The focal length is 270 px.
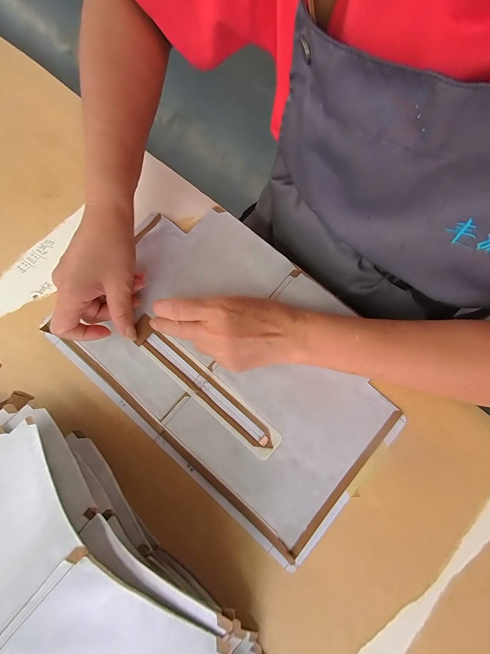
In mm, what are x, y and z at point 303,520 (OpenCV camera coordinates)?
(58, 192, 271)

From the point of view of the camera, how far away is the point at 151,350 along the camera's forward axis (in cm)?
30.5

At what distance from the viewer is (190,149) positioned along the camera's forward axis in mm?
1097

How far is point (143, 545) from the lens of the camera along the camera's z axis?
0.225m

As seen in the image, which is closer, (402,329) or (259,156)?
(402,329)

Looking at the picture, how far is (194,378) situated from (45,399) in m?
0.162

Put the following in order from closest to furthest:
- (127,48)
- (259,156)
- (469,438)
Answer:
1. (127,48)
2. (469,438)
3. (259,156)

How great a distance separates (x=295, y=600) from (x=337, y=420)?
170mm

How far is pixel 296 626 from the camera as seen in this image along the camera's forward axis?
0.834 feet

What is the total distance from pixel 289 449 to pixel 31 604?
22.3 centimetres

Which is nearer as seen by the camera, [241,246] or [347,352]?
[347,352]

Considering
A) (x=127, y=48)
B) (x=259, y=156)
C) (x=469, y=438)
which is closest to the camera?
(x=127, y=48)

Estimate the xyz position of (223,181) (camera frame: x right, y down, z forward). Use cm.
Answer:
(-9.6, -66.5, 124.9)

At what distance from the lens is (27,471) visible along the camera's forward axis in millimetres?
219

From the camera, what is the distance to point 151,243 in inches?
12.82

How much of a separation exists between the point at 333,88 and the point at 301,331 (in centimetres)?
17.7

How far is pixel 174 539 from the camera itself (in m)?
0.264

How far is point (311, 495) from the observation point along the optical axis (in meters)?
0.275

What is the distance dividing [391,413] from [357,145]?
0.251 metres

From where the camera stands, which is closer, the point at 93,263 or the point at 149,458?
the point at 93,263

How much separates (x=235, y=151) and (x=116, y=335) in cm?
120.1

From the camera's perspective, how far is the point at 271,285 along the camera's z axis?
1.032ft

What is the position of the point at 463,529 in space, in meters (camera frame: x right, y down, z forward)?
(0.216, 0.200, 0.269)
